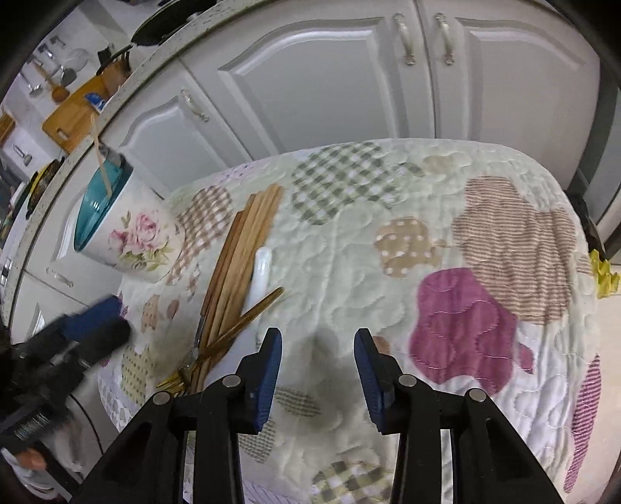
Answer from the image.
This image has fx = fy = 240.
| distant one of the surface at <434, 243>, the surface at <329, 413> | surface at <434, 243> |
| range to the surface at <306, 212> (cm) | 21 |
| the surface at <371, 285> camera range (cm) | 16 |
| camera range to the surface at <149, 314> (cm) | 23 |
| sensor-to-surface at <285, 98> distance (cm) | 38 |
